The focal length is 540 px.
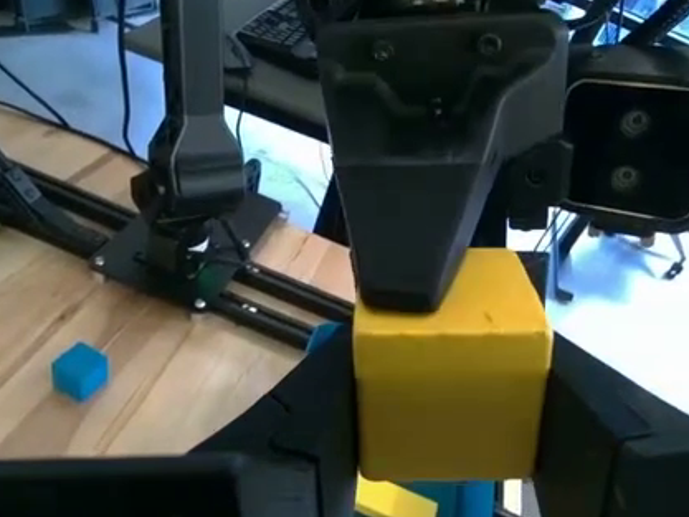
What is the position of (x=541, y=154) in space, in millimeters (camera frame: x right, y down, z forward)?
(61, -32, 160)

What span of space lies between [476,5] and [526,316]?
7.8cm

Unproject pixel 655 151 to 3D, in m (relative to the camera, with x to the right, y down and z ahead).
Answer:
(0.094, -0.033, 0.155)

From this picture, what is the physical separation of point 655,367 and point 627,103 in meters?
2.403

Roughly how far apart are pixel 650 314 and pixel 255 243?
2.395 m

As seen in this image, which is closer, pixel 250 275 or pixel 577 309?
pixel 250 275

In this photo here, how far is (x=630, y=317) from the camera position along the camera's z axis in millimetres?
2367

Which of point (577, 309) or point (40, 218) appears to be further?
point (577, 309)

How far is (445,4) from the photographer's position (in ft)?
0.394

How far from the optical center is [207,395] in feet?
1.613

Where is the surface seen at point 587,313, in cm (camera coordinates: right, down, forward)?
(107.3, 24.0, 228.9)

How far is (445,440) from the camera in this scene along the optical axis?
0.086 metres

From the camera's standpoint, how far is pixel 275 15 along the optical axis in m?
0.947

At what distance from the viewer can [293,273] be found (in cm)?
63.7

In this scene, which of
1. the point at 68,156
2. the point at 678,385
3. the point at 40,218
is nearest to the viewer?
the point at 40,218

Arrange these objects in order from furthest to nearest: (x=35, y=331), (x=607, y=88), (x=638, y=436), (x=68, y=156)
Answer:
(x=68, y=156), (x=35, y=331), (x=607, y=88), (x=638, y=436)

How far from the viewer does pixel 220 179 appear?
47.5cm

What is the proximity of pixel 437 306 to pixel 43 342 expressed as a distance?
0.490 metres

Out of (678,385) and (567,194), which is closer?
(567,194)

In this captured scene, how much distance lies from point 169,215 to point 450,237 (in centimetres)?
43.8

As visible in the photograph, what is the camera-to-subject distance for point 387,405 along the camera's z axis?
84 mm

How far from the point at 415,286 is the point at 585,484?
0.036 meters

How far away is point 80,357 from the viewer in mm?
450
